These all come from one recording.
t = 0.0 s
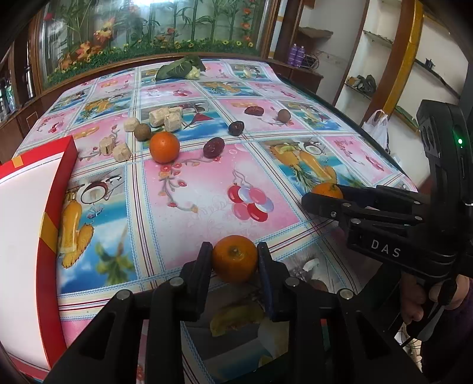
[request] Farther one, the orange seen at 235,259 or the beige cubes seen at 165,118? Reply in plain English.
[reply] Of the pair the orange seen at 235,259 and the beige cubes seen at 165,118, the one farther out is the beige cubes.
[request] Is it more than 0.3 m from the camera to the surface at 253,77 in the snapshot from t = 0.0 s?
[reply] Yes
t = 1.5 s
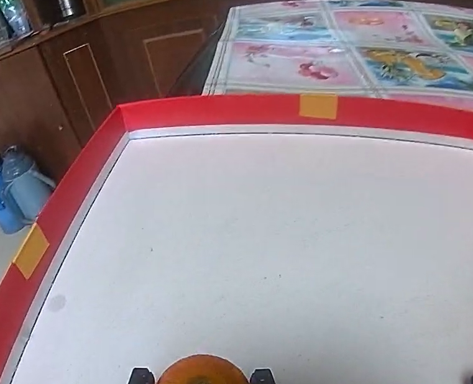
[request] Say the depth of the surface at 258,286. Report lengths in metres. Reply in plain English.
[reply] Seen from the camera, the surface at 258,286 lies at a depth of 0.154 m.
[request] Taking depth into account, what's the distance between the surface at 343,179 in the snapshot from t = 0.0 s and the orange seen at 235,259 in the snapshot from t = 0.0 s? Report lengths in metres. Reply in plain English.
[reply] The distance from the surface at 343,179 in the snapshot from t = 0.0 s to the orange seen at 235,259 in the snapshot from t = 0.0 s is 0.194 m.
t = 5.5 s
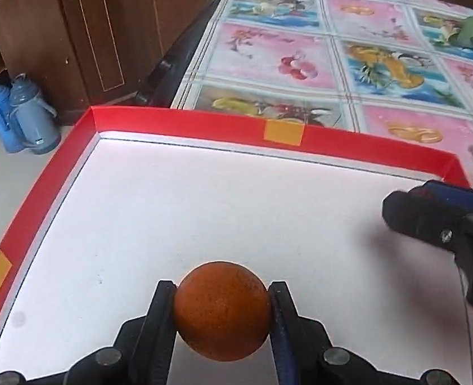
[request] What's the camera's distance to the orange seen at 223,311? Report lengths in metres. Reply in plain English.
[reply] The z-distance from the camera to the orange seen at 223,311 is 0.100 m.
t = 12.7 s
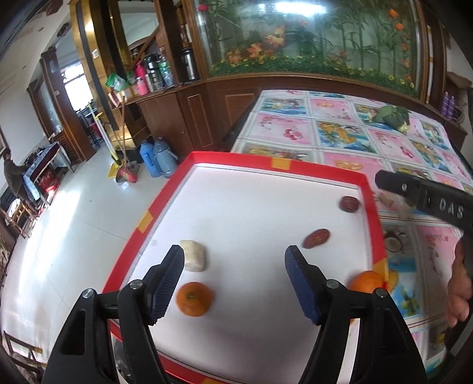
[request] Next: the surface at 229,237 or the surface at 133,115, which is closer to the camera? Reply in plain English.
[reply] The surface at 229,237 and the surface at 133,115 differ in depth, and the closer of them is the surface at 229,237.
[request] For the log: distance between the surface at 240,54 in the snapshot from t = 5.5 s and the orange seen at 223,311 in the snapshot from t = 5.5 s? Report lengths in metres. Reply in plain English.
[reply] As the crow flies, the surface at 240,54 in the snapshot from t = 5.5 s to the orange seen at 223,311 in the snapshot from t = 5.5 s is 0.298 m.
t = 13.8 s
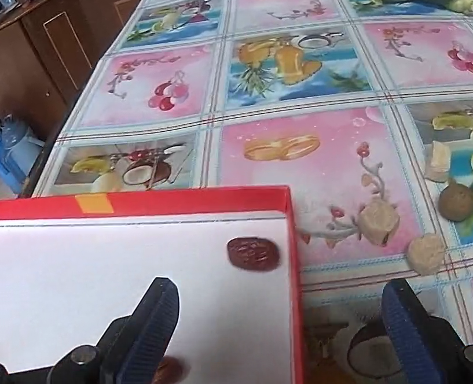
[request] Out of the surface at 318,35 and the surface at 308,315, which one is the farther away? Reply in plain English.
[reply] For the surface at 318,35 versus the surface at 308,315, the deeper object is the surface at 318,35.
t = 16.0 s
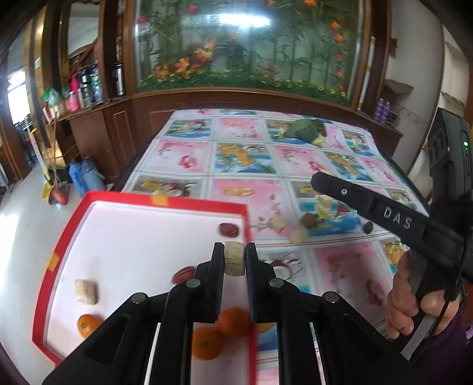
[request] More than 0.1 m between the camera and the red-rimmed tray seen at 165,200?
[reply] Yes
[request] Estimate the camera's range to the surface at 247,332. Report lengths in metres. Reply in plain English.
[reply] Relative to the camera, the surface at 247,332 sits at a depth of 0.135 m.
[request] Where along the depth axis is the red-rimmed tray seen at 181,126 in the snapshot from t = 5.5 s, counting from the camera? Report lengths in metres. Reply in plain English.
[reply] The red-rimmed tray seen at 181,126 in the snapshot from t = 5.5 s is at a depth of 0.225 m.
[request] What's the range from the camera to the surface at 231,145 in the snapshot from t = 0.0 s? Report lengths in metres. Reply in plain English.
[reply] The surface at 231,145 in the snapshot from t = 0.0 s appears at a camera distance of 0.217 m.
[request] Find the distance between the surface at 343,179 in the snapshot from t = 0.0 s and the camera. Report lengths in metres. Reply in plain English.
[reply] The surface at 343,179 in the snapshot from t = 0.0 s appears at a camera distance of 0.213 m.
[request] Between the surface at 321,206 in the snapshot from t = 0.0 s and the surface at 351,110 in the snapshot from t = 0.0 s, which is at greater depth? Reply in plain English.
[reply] Of the surface at 321,206 in the snapshot from t = 0.0 s and the surface at 351,110 in the snapshot from t = 0.0 s, the more remote from the camera is the surface at 351,110 in the snapshot from t = 0.0 s.
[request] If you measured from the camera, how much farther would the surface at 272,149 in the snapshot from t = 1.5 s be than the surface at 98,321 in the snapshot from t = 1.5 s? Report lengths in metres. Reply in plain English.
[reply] Behind the surface at 98,321 in the snapshot from t = 1.5 s, at a greater camera distance, sits the surface at 272,149 in the snapshot from t = 1.5 s, by 0.091 m.
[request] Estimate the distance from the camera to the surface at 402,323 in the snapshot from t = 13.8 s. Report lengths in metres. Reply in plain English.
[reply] In camera coordinates, the surface at 402,323 in the snapshot from t = 13.8 s has a depth of 0.089 m.
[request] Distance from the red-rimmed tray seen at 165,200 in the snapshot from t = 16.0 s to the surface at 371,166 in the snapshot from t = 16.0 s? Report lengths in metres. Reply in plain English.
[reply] The red-rimmed tray seen at 165,200 in the snapshot from t = 16.0 s lies at a distance from the surface at 371,166 in the snapshot from t = 16.0 s of about 0.551 m.
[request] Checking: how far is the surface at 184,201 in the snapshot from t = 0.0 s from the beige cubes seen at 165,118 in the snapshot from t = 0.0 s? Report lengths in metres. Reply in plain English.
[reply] Taking depth into account, the surface at 184,201 in the snapshot from t = 0.0 s and the beige cubes seen at 165,118 in the snapshot from t = 0.0 s are 0.128 m apart.
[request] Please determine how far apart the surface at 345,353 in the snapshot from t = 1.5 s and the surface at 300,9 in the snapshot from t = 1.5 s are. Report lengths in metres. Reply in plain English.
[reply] A straight line from the surface at 345,353 in the snapshot from t = 1.5 s to the surface at 300,9 in the snapshot from t = 1.5 s would be 0.559 m long.
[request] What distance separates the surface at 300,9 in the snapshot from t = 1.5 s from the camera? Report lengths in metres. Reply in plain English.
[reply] The surface at 300,9 in the snapshot from t = 1.5 s is at a depth of 0.557 m.
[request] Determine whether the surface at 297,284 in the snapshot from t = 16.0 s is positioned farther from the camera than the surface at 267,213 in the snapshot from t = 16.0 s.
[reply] No
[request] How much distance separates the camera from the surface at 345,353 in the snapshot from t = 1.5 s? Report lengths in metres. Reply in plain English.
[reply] The surface at 345,353 in the snapshot from t = 1.5 s lies at roughly 0.127 m from the camera.
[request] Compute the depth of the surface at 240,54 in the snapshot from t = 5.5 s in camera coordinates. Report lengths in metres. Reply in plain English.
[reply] In camera coordinates, the surface at 240,54 in the snapshot from t = 5.5 s has a depth of 0.339 m.
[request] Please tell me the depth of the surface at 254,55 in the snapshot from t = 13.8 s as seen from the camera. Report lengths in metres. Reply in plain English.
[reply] Measured from the camera, the surface at 254,55 in the snapshot from t = 13.8 s is 0.338 m away.
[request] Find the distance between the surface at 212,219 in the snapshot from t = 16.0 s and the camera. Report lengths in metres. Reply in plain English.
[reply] The photo places the surface at 212,219 in the snapshot from t = 16.0 s at a depth of 0.254 m.
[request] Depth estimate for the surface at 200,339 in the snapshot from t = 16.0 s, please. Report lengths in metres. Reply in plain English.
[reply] The depth of the surface at 200,339 in the snapshot from t = 16.0 s is 0.121 m.
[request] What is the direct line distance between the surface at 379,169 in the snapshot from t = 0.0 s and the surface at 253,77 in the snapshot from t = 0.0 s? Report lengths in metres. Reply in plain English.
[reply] The Euclidean distance from the surface at 379,169 in the snapshot from t = 0.0 s to the surface at 253,77 in the snapshot from t = 0.0 s measures 0.464 m.
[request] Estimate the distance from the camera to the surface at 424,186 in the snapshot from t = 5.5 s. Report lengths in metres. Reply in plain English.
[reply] From the lens, the surface at 424,186 in the snapshot from t = 5.5 s is about 0.157 m away.
